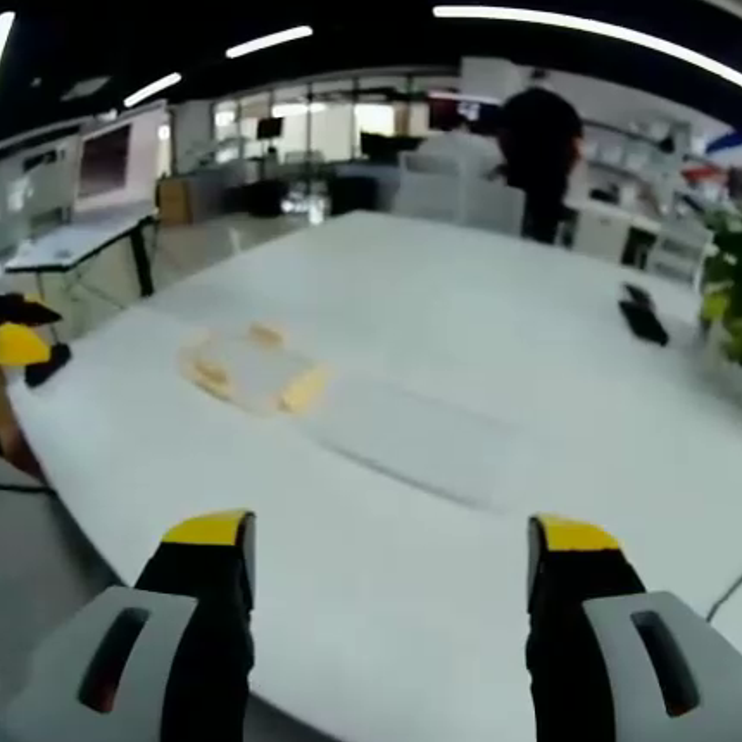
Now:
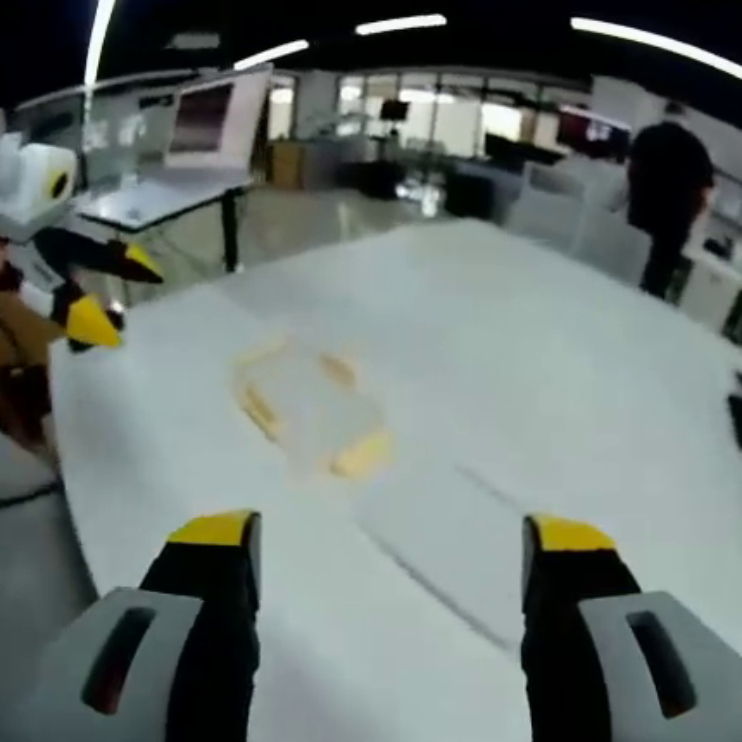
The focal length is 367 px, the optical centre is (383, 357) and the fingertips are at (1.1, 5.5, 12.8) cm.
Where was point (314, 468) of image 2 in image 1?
[265, 411]
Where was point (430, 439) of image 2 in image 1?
[358, 371]
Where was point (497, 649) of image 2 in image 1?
[469, 510]
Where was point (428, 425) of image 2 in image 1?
[354, 362]
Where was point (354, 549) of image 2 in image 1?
[316, 460]
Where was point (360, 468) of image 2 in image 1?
[304, 401]
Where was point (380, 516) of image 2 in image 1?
[333, 432]
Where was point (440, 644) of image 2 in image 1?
[419, 515]
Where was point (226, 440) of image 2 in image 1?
[186, 410]
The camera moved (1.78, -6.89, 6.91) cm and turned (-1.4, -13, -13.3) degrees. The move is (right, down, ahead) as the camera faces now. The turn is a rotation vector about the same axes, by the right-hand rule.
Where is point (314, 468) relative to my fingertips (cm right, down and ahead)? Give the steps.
In image 1: (265, 411)
Lens distortion: small
Without the rotation = (265, 411) rotated by (1.4, 13, 13.3) degrees = (344, 382)
Disparity in y = 382 - 468 = -86 px
Pixels from centre = 382 - 357 = 25 px
Depth = (focal length * move down - pixels from centre * move ahead) / disparity = (367 * (-6.89) - 25 * 6.91) / (-86) = (-2528.63 - 172.75) / (-86) = -2701.38 / (-86) = 31.4 cm
Right of the camera: about -6.2 cm
Down from the camera: about 9.9 cm
Offset = (right, down, depth) - fingertips = (-6.2, 9.9, 31.4) - (1.1, 5.5, 12.8) = (-7.3, 4.4, 18.6) cm
Is that point where the fingertips would close? no
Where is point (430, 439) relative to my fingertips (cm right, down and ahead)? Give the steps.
In image 1: (358, 371)
Lens distortion: small
Without the rotation = (358, 371) rotated by (1.4, 13, 13.3) degrees = (439, 366)
Disparity in y = 366 - 439 = -73 px
Pixels from centre = 366 - 357 = 9 px
Depth = (focal length * move down - pixels from centre * move ahead) / disparity = (367 * (-6.89) - 9 * 6.91) / (-73) = (-2528.63 - 62.19) / (-73) = -2590.82 / (-73) = 35.5 cm
Right of the camera = (x - centre x) * depth / focal length = (430 - 383) * 35.5 / 367 = 4.5 cm
Down from the camera = (y - centre y) * depth / focal length = (439 - 357) * 35.5 / 367 = 7.9 cm
Offset = (right, down, depth) - fingertips = (4.5, 7.9, 35.5) - (1.1, 5.5, 12.8) = (3.4, 2.4, 22.7) cm
Is that point where the fingertips would close? no
